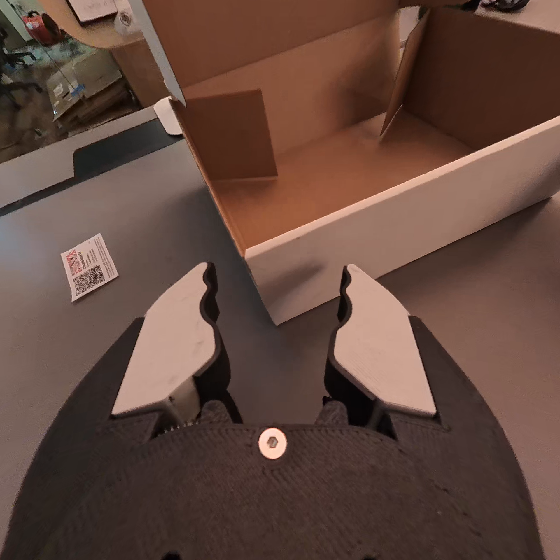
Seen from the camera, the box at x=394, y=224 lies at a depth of 14.9 cm.
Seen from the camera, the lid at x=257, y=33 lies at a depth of 25.0 cm.
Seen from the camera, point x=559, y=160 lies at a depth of 17.5 cm.
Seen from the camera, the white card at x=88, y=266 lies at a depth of 27.8 cm.
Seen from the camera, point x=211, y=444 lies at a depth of 5.0 cm.
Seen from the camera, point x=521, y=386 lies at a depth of 16.2 cm.
